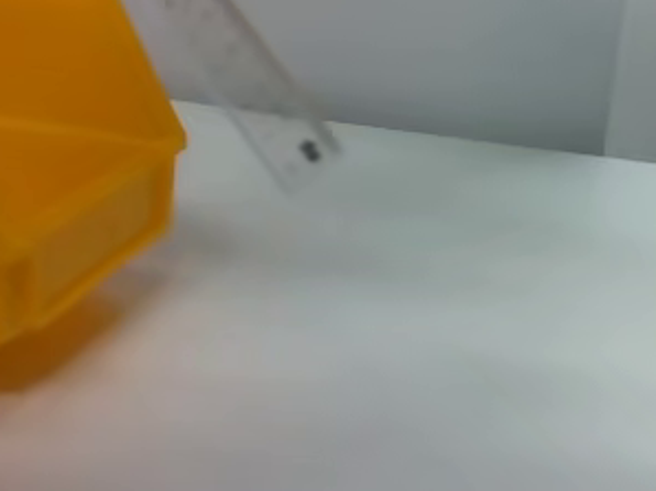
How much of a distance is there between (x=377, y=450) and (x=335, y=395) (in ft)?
0.131

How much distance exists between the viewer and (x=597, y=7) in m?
0.792

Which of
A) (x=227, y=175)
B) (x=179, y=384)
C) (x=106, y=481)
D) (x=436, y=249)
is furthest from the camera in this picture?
(x=227, y=175)

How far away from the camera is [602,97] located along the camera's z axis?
31.84 inches

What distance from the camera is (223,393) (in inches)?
18.40

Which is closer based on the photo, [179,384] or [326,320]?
[179,384]

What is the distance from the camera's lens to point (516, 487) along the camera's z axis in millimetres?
418

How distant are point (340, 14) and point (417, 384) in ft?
1.291

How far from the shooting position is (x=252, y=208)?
652 millimetres

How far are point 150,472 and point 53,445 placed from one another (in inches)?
1.36

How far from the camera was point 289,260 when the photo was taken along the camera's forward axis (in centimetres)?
58.8

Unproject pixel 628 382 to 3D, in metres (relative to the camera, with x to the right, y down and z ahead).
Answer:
(0.111, 0.051, 0.492)

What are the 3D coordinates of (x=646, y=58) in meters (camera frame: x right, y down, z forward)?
(0.580, -0.342, 2.400)

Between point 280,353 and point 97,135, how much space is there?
0.116m

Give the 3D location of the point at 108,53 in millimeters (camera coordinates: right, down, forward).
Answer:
(-84, -74, 525)

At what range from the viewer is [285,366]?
48.9 centimetres

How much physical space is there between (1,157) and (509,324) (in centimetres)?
21.3

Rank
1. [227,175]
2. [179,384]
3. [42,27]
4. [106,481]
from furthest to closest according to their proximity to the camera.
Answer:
[227,175] > [42,27] > [179,384] > [106,481]

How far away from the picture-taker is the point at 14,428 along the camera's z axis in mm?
439

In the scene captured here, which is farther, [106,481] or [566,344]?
[566,344]

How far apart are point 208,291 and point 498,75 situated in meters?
0.329

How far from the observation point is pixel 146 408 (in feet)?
1.490

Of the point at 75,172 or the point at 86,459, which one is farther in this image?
the point at 75,172
